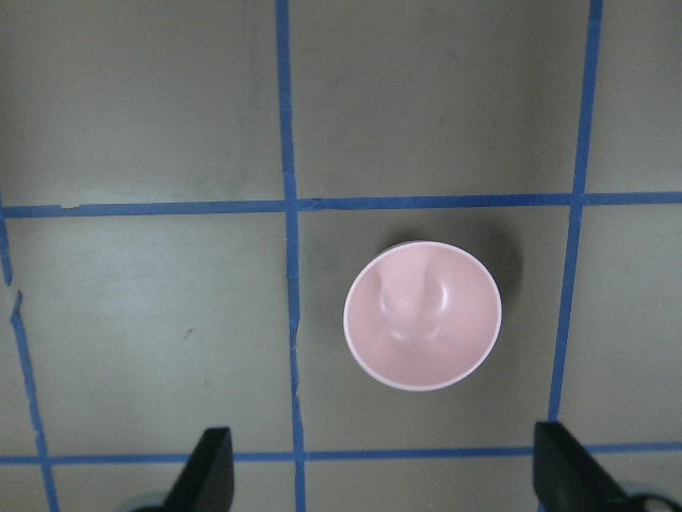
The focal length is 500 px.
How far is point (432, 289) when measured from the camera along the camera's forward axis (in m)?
0.422

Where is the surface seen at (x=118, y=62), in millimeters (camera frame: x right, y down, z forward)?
(-171, -150, 379)

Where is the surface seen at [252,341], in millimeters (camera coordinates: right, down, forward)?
(-80, 75, 439)

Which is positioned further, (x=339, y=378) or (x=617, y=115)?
(x=339, y=378)

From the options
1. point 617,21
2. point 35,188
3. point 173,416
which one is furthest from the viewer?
point 173,416

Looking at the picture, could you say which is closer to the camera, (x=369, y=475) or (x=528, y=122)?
(x=528, y=122)

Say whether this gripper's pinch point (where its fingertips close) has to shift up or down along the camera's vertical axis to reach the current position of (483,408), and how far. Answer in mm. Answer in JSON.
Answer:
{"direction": "down", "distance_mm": 81}

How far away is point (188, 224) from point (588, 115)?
334mm

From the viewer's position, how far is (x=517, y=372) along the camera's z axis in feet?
1.468

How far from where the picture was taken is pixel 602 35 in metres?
0.374

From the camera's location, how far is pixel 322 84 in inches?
15.09

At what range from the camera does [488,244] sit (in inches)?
16.43

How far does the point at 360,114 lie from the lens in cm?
38.9

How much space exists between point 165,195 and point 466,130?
0.248 metres

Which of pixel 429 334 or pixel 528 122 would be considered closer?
pixel 528 122

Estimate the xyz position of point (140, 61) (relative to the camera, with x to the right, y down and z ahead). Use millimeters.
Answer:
(-155, -150, 378)

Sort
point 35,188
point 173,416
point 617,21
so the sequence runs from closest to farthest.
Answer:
point 617,21 < point 35,188 < point 173,416

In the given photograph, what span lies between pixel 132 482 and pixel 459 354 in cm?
33.6

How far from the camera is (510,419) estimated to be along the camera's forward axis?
0.460 metres

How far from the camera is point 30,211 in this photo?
0.408 metres

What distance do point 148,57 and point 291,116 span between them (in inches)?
4.60

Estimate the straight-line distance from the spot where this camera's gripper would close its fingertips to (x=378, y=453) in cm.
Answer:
33.5

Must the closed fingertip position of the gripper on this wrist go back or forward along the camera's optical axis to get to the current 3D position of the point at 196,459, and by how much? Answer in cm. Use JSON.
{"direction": "back", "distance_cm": 3.6}

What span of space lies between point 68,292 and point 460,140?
35.4 centimetres

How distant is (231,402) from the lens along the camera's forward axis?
454 millimetres

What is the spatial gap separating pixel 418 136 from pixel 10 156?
32.8cm

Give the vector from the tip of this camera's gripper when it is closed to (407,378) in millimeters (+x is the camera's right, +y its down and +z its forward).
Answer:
(41, 40, 241)
